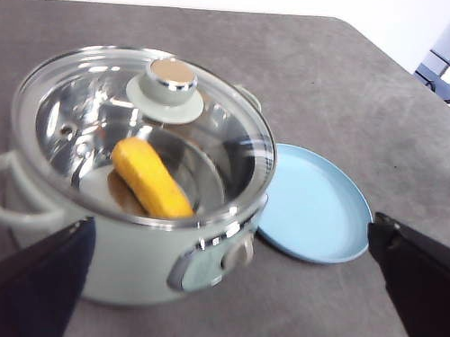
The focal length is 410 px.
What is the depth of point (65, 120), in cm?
38.6
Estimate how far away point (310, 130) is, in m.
0.713
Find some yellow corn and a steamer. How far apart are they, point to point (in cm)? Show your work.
Yellow corn: at (151, 179), depth: about 39.6 cm
Steamer: at (139, 198), depth: about 40.3 cm
Gap in the image plane: about 2.4 cm
Depth gap = 40.3 - 39.6 = 0.7 cm
Straight-line distance = sqrt(gap in the image plane^2 + depth gap^2) = sqrt(2.4^2 + 0.7^2) = 2.5 cm
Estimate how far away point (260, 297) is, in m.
0.441
